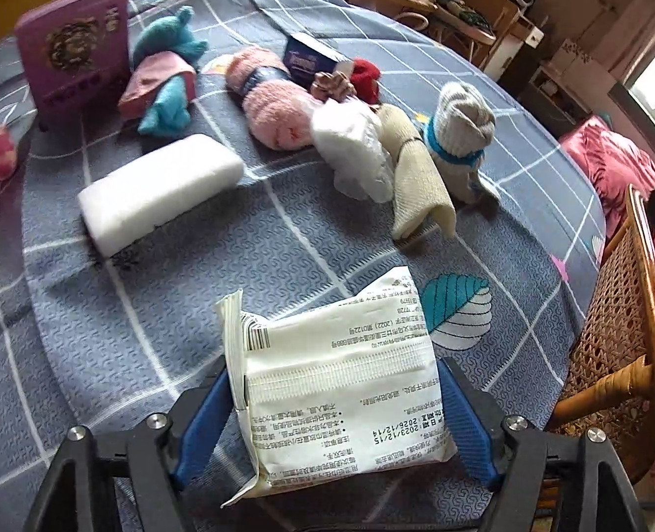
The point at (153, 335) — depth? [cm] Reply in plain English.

I'd estimate 12.7 cm.

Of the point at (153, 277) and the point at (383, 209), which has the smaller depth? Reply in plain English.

The point at (153, 277) is closest.

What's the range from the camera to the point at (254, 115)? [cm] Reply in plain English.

19.7 cm or so.

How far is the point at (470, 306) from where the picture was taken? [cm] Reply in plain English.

18.1 cm.

